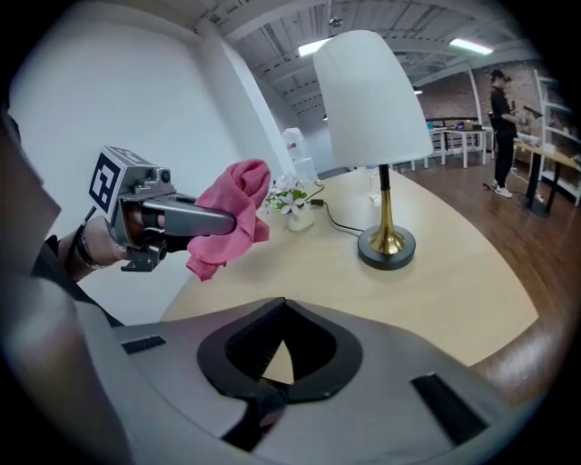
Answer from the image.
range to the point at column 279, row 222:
61.7 centimetres
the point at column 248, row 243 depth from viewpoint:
14.4 centimetres
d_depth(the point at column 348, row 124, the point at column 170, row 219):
2.3 centimetres
